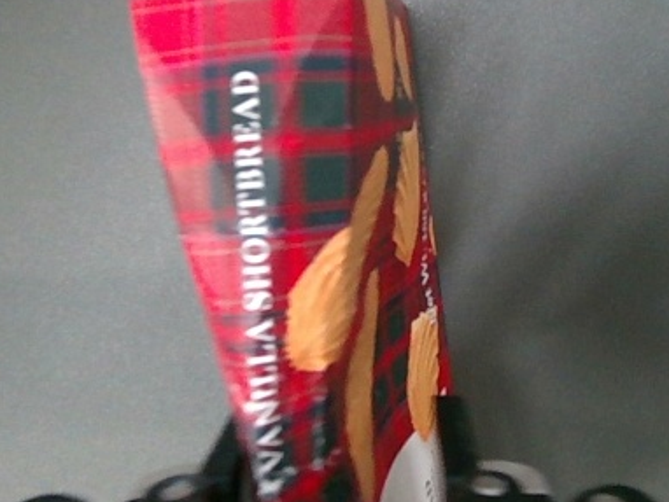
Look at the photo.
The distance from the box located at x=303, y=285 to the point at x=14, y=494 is 203 mm.
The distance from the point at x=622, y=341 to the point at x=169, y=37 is 174 mm.
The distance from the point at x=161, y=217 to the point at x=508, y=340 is 125 mm.
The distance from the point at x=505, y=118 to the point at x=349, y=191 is 104 mm.
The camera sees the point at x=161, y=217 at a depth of 238 mm.
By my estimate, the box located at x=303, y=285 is 124 mm from the camera.
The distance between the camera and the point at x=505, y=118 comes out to 211 mm.
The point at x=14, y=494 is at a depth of 270 mm.
